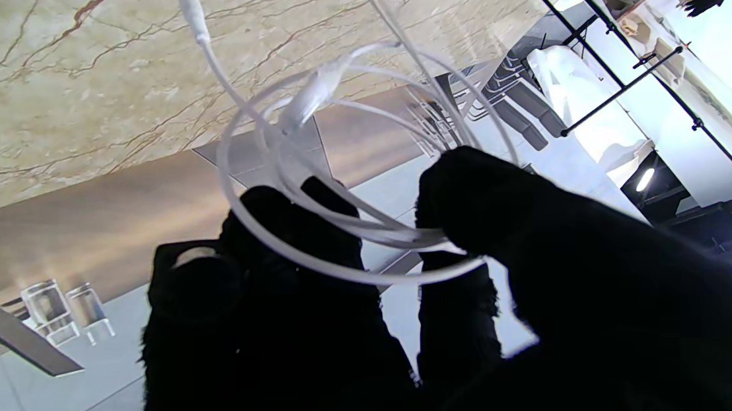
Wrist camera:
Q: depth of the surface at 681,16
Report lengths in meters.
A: approx. 2.013 m
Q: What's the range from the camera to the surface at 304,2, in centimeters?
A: approx. 35.3 cm
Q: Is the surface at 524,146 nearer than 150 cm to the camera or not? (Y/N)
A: Y
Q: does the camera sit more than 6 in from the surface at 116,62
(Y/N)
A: Y
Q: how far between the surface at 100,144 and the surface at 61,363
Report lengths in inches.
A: approx. 8.5 in
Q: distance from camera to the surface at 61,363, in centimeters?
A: approx. 34.7 cm
